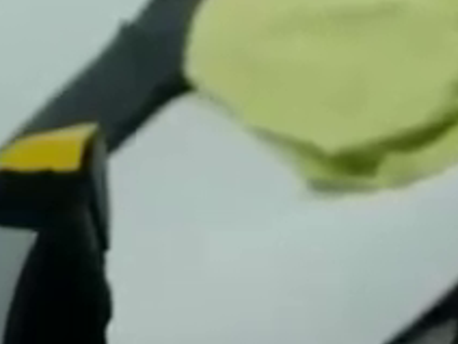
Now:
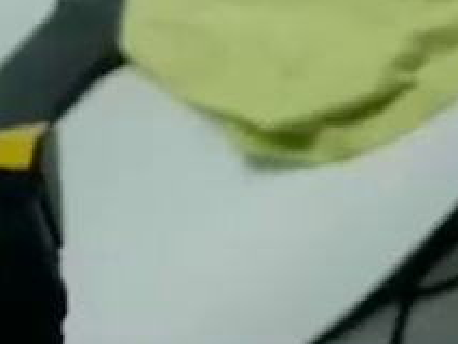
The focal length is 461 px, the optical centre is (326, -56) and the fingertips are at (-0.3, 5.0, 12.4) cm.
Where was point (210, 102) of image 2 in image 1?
[275, 128]
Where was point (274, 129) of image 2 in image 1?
[338, 155]
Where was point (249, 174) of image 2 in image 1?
[311, 198]
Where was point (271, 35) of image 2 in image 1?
[333, 62]
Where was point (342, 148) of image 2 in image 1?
[405, 172]
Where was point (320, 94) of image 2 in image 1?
[382, 119]
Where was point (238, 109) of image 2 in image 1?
[302, 135]
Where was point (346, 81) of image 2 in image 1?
[407, 106]
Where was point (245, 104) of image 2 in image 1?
[308, 130]
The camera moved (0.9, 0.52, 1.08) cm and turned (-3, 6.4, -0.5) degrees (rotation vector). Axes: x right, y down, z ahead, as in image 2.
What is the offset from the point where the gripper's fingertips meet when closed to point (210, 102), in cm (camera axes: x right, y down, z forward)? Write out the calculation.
In image 1: (275, 128)
Lens distortion: too large to triangulate
Estimated depth ≈ 32.8 cm
Right of the camera ≈ -8.8 cm
Down from the camera ≈ 12.0 cm
Offset = (right, down, depth) − fingertips = (-8.8, 12.0, 32.8) − (-0.3, 5.0, 12.4) = (-8.5, 7.0, 20.4) cm
Between the fingers? no
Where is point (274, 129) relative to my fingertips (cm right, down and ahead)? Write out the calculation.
In image 1: (338, 155)
Lens distortion: too large to triangulate
Estimated depth ≈ 29.2 cm
Right of the camera ≈ -3.5 cm
Down from the camera ≈ 12.5 cm
Offset = (right, down, depth) − fingertips = (-3.5, 12.5, 29.2) − (-0.3, 5.0, 12.4) = (-3.2, 7.5, 16.8) cm
Between the fingers? no
